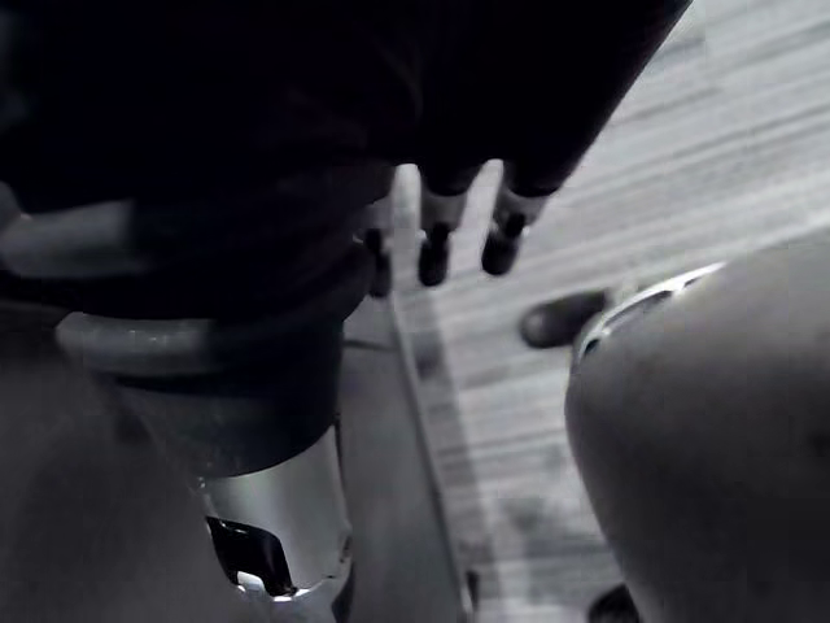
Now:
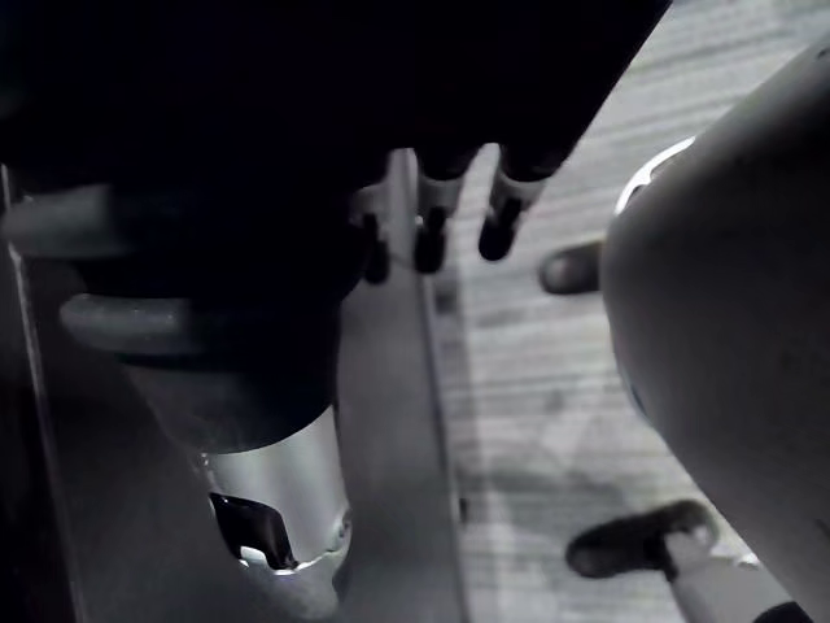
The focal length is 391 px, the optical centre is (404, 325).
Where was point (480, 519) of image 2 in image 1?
[492, 594]
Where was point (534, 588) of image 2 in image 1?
out of view
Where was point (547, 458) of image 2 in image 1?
[553, 519]
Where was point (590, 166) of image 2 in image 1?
[555, 224]
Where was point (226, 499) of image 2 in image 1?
on the gripper
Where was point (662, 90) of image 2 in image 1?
[612, 150]
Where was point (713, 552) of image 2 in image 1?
hidden
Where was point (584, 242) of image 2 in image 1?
[558, 296]
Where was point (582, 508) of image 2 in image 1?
[597, 569]
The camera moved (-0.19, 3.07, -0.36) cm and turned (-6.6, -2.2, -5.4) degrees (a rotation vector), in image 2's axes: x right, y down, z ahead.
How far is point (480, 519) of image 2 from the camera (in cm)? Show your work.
In image 1: (492, 594)
Lens distortion: small
Without the rotation = (492, 594) rotated by (6.6, 2.2, 5.4) degrees = (479, 541)
Shift in y = 541 − 519 = 22 px
Pixels from centre = 541 − 325 = 216 px
Depth = (focal length × move down − pixels from centre × move ahead) ÷ shift = (391 × 3.07 − 216 × (-0.36)) ÷ 22 = (1200.37 − (-77.76)) ÷ 22 = 1278.13 ÷ 22 = 58.1 cm
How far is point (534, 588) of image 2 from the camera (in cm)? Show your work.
In image 1: out of view, so can't triangulate
Estimated depth ≈ 56.7 cm
